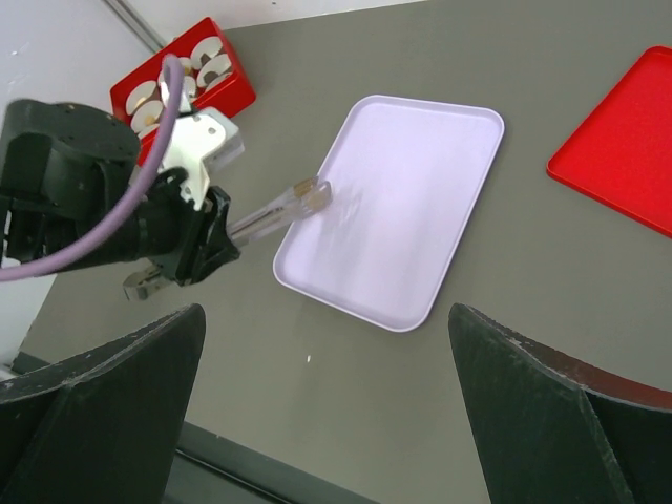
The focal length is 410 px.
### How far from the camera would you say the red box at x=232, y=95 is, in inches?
27.1 in

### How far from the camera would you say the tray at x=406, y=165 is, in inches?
21.5 in

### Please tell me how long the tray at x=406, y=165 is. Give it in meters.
0.308 m

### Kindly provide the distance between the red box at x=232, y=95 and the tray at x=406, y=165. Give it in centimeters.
33.9 cm

